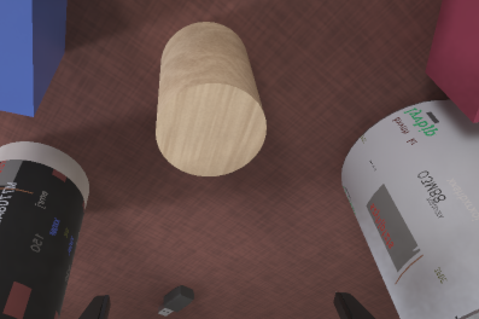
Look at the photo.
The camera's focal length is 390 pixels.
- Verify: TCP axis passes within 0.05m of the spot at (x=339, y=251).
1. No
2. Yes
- 1. No
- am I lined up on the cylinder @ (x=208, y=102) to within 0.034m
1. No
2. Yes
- 1. No
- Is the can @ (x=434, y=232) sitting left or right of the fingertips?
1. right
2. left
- 1. right
